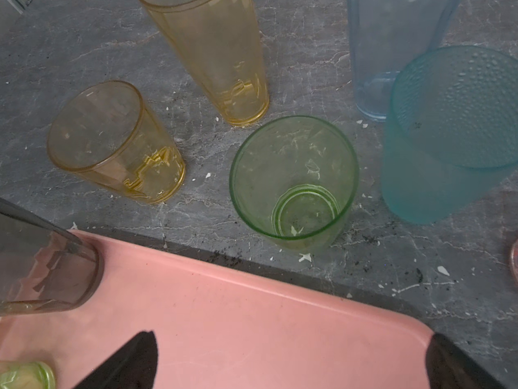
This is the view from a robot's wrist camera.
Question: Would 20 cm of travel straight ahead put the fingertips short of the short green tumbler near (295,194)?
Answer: No.

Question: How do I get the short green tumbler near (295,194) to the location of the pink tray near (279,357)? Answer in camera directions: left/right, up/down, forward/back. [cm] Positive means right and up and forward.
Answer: [-1, -12, -5]

